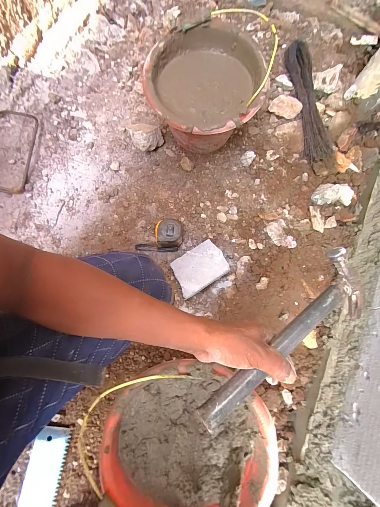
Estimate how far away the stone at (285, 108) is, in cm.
75.1
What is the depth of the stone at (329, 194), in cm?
74.7
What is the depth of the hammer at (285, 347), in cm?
31.3
